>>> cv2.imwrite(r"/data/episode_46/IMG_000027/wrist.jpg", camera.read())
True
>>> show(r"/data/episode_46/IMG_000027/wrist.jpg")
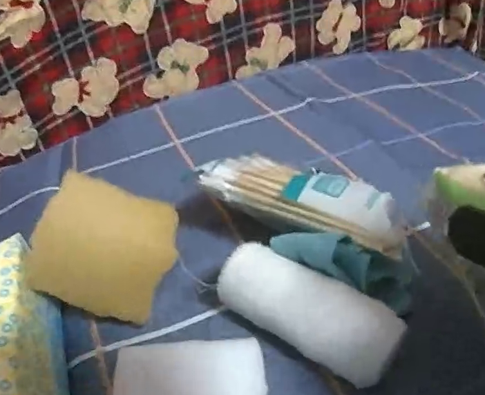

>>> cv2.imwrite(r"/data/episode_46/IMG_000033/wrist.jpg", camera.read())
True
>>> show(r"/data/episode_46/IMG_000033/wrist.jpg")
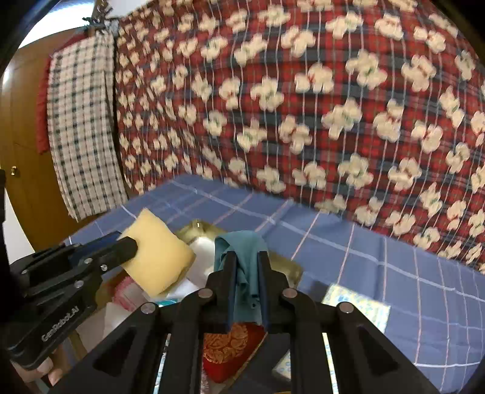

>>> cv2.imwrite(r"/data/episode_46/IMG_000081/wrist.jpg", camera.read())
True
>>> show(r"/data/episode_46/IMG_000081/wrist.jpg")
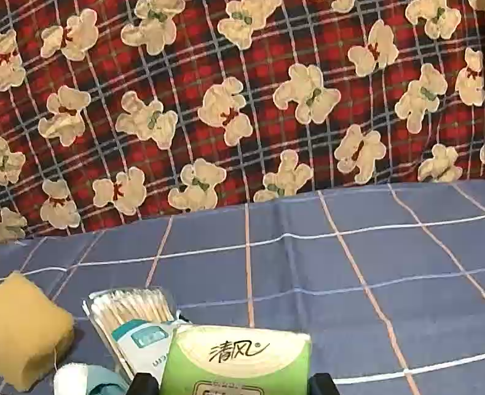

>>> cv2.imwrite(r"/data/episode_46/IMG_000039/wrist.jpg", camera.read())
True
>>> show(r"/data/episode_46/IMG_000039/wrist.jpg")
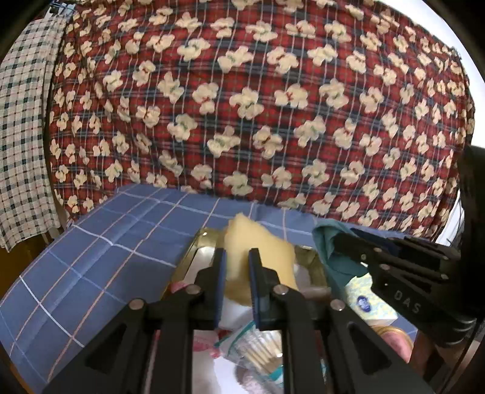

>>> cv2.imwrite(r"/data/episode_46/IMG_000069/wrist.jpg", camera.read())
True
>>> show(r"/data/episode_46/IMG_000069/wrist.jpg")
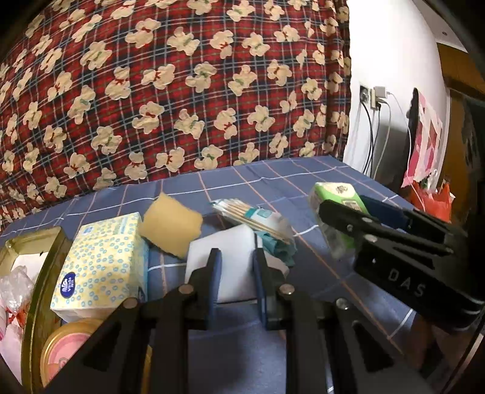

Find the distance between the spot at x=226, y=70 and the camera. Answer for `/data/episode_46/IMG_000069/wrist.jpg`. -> 13.6 inches.
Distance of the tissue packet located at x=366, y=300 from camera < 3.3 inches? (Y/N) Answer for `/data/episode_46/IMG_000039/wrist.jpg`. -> N.
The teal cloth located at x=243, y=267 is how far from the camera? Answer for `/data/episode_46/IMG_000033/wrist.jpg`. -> 4.4 inches.
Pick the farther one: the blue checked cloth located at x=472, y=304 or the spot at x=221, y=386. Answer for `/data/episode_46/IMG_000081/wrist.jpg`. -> The blue checked cloth located at x=472, y=304.
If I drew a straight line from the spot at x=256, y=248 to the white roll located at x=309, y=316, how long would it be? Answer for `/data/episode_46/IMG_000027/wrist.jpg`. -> 1.5 inches.
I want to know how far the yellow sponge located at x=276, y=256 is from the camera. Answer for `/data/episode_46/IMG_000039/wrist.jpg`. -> 5.3 inches.
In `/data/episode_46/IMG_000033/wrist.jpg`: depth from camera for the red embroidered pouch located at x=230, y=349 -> 5.7 inches.
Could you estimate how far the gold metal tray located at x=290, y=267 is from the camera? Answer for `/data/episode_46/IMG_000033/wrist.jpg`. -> 9.1 inches.
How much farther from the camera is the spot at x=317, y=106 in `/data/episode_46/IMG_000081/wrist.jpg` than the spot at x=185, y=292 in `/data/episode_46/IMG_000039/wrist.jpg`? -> 13.7 inches.
